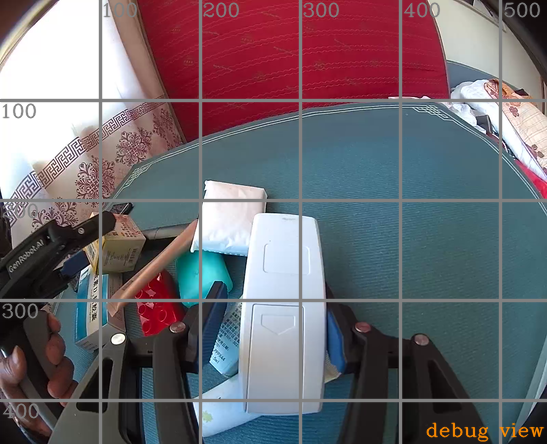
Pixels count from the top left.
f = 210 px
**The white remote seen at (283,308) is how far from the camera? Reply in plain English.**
About 92 mm from the camera.

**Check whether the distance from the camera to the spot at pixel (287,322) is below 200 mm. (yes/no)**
Yes

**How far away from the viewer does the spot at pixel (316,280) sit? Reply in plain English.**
I'd estimate 101 mm.

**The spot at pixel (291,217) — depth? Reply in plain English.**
I'd estimate 130 mm.

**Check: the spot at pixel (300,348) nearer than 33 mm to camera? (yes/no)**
No

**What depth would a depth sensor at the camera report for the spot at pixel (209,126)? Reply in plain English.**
Estimated at 972 mm.

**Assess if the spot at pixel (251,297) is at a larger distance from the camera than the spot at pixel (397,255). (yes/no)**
No

